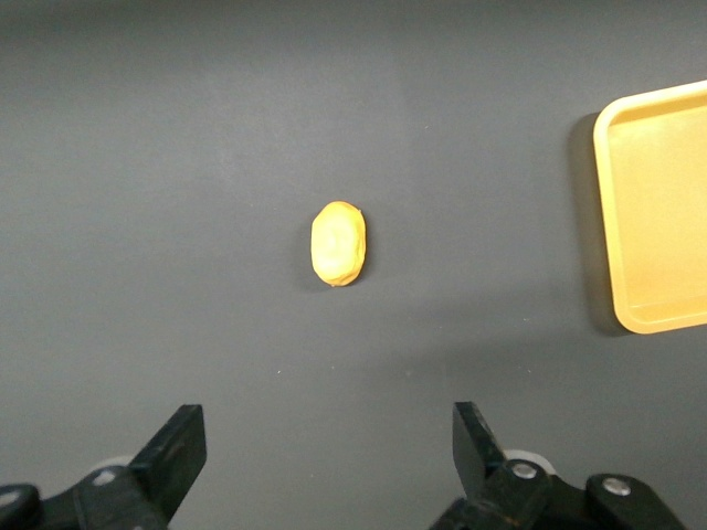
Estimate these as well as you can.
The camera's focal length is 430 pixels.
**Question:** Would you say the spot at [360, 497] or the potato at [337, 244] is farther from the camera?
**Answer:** The spot at [360, 497].

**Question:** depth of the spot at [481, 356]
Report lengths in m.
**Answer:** Approx. 0.523 m.

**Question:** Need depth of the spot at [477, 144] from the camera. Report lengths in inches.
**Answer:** Approx. 19.3 in.

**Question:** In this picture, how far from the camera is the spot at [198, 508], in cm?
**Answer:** Approx. 55.9 cm.

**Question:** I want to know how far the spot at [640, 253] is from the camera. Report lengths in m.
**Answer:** Approx. 0.497 m.

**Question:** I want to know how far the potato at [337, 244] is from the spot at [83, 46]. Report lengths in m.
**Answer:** Approx. 0.371 m.

